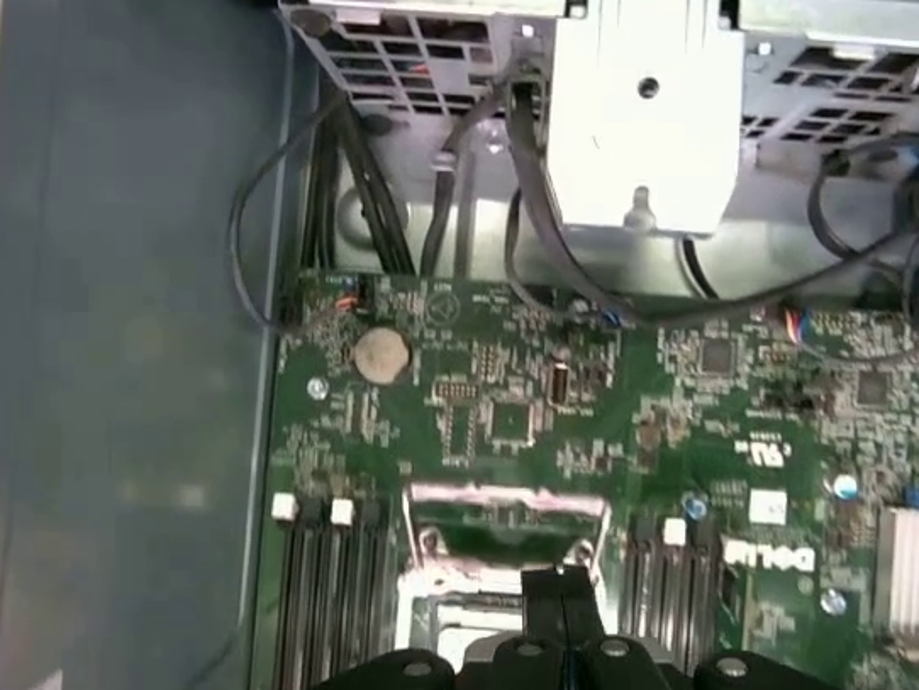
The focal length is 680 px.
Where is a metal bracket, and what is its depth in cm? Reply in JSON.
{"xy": [648, 66], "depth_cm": 16.8}
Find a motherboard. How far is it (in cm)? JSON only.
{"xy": [845, 523], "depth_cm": 24.4}
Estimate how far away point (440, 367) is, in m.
0.25
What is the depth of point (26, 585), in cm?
13.2
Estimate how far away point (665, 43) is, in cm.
16.8
